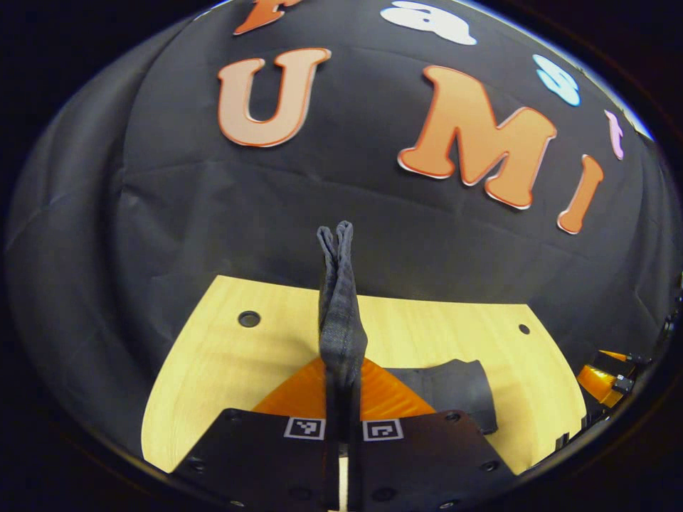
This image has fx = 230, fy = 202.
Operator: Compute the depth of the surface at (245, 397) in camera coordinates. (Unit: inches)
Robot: 12 inches
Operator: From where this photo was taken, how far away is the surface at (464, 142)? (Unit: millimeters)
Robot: 348 millimeters
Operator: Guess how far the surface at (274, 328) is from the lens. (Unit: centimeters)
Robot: 49 centimeters
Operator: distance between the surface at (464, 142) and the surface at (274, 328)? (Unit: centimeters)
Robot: 61 centimeters
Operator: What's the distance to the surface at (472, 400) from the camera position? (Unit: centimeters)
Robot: 29 centimeters
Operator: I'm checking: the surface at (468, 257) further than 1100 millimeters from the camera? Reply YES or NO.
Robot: NO
